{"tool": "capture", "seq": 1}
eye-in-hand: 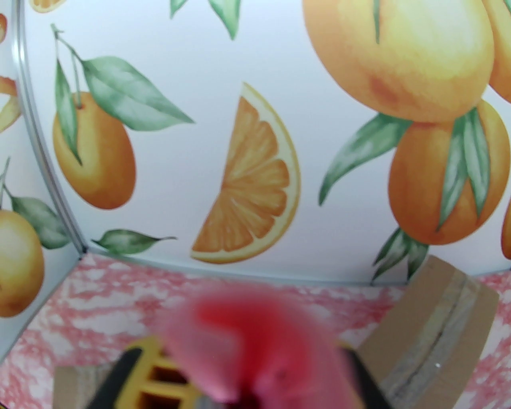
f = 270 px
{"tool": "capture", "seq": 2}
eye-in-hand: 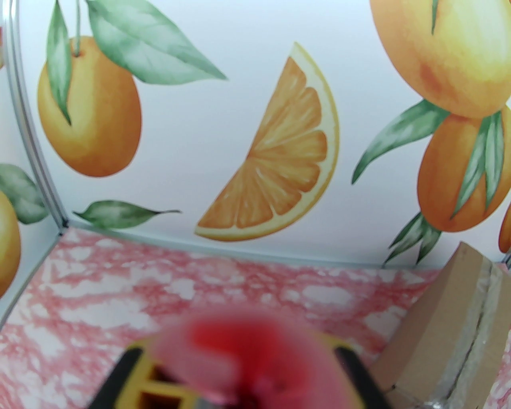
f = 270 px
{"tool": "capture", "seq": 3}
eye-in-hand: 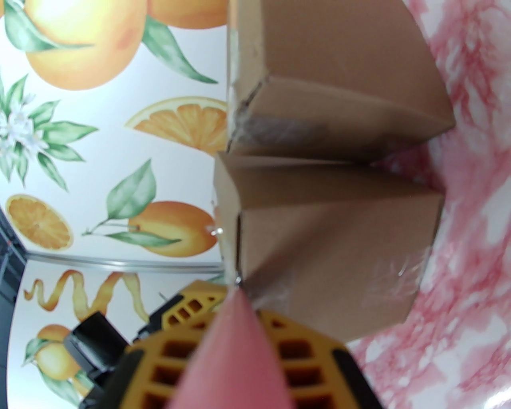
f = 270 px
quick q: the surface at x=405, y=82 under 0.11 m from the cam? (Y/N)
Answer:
N
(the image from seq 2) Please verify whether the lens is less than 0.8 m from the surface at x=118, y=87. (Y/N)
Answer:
Y
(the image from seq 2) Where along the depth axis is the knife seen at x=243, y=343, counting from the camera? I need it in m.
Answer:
0.065 m
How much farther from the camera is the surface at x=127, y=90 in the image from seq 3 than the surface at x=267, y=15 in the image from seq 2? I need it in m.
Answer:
0.199 m
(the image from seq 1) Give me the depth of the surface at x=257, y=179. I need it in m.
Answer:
0.421 m
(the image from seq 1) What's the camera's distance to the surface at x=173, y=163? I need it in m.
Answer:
0.450 m
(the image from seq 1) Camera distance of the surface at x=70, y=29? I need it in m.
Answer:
0.363 m
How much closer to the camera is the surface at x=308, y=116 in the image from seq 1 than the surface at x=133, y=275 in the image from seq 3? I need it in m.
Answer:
0.518 m
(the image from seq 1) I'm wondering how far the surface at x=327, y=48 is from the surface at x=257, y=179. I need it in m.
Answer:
0.227 m
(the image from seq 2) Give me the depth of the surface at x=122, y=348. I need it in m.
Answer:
0.317 m
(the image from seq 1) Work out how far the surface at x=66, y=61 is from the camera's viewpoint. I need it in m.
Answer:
0.402 m
